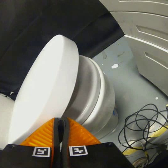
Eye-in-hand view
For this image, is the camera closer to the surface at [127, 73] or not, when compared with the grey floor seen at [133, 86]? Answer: no
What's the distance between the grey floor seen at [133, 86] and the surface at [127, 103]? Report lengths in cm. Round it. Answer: 17 cm
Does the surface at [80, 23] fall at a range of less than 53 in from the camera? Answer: yes
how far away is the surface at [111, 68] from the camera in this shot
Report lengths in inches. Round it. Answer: 40 in
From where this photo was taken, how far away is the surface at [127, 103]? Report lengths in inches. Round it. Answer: 28 in
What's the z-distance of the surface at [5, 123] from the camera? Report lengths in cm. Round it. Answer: 42 cm
